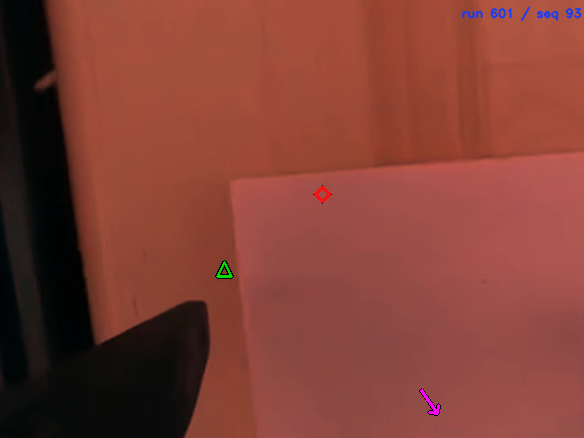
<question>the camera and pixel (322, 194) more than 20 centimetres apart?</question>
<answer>No.</answer>
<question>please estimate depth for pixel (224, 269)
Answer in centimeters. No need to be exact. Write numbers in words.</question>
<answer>Twelve centimetres.</answer>
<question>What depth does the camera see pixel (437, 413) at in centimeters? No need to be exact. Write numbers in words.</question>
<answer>Eleven centimetres.</answer>
